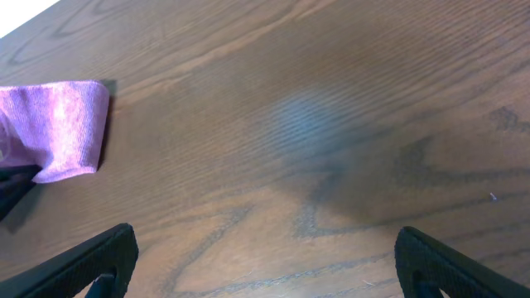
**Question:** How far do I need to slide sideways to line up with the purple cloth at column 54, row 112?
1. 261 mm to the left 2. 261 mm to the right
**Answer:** 1

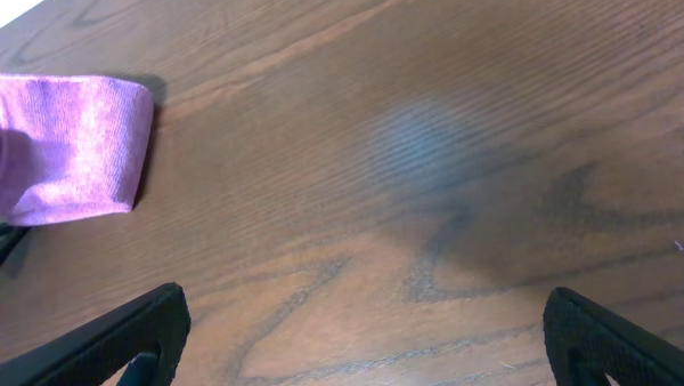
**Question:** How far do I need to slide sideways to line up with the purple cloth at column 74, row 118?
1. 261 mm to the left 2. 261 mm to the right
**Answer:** 1

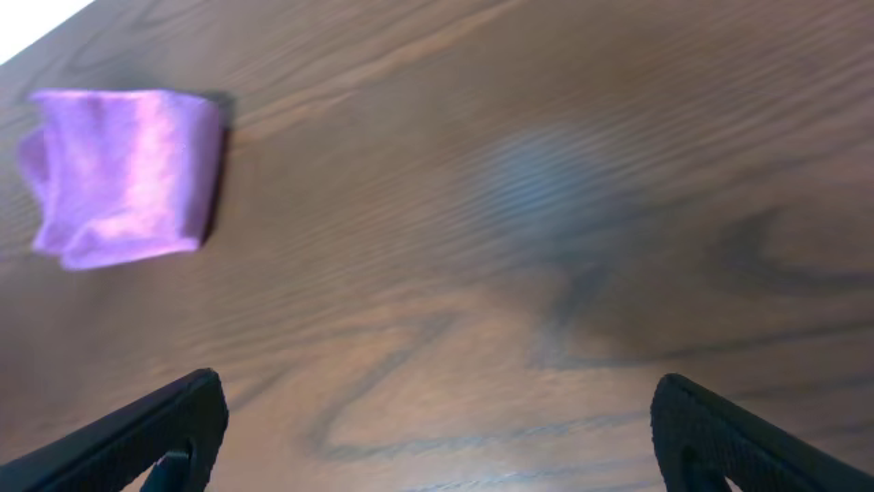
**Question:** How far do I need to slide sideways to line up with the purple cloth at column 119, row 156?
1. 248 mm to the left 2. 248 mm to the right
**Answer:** 1

